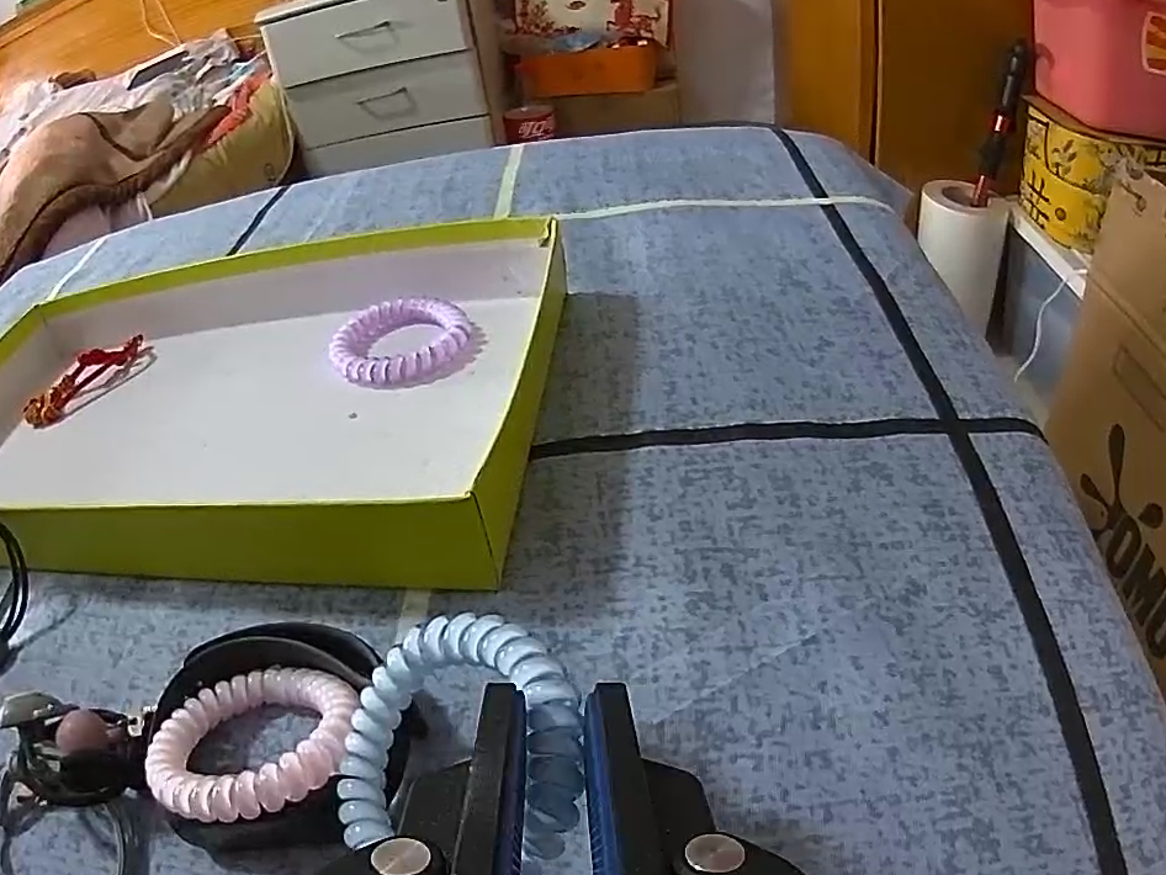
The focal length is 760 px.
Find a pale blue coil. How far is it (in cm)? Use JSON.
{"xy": [452, 638], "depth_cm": 14.0}
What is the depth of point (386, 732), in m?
0.138
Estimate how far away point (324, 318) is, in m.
0.301
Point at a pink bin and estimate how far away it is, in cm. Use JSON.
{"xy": [1090, 61], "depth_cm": 61.1}
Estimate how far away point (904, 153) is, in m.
0.914
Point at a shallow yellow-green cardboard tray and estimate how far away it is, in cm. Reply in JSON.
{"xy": [445, 544], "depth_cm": 17.7}
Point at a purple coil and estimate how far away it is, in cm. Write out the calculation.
Position in the image: (350, 355)
Edges: (329, 360), (473, 324)
Span in pixels = sqrt((473 - 329)^2 + (360 - 324)^2) = 148 px
Physical span: about 5.4 cm
Distance = focal length * physical span / span in pixels = 760 * 5.4 / 148 = 27.7 cm
